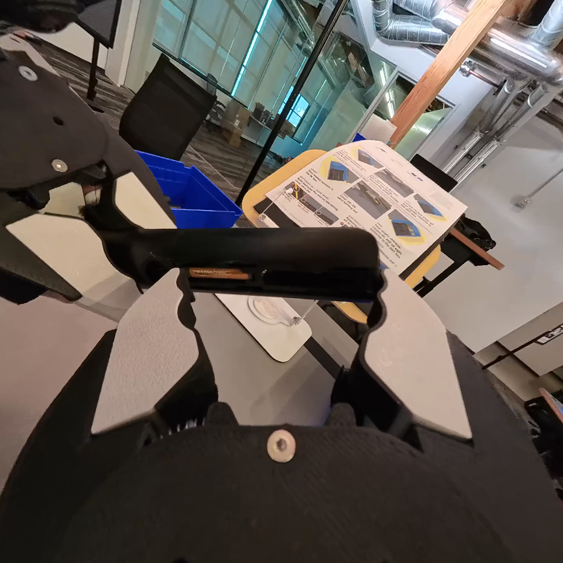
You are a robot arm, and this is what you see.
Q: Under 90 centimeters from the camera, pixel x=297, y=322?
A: Yes
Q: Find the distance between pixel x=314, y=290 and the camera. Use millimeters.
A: Around 118 millimeters.
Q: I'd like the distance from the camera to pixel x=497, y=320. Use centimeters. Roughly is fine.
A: The camera is 376 centimeters from pixel x=497, y=320.
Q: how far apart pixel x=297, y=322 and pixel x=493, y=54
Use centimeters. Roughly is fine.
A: Just about 315 centimeters.
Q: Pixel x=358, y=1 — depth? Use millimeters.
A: I'd say 2603 millimeters.
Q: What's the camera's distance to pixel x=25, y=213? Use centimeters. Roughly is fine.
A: It's about 11 centimeters away.
